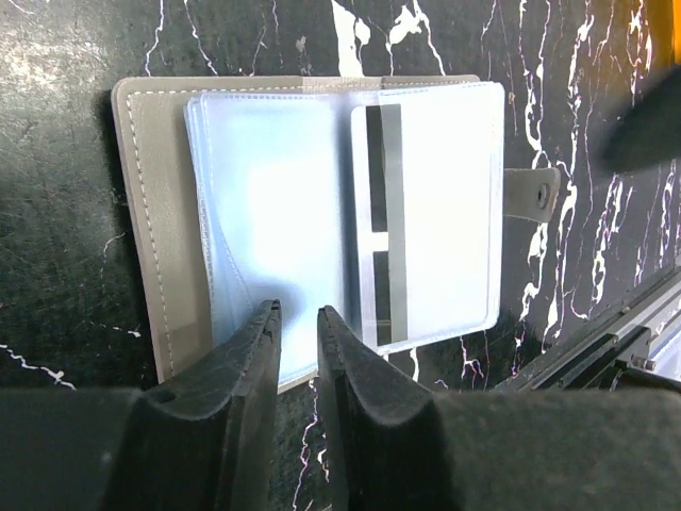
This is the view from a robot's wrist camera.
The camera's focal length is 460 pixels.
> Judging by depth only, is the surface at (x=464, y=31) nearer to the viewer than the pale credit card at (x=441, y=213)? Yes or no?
No
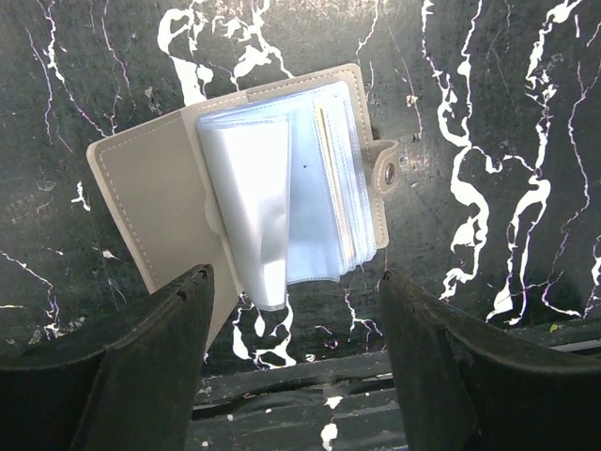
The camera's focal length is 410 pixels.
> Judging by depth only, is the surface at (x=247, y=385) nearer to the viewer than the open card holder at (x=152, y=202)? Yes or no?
No
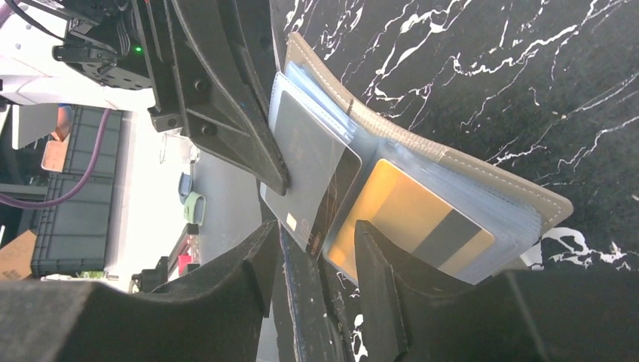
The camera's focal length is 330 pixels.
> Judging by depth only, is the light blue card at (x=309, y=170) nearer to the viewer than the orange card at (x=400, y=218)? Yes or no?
No
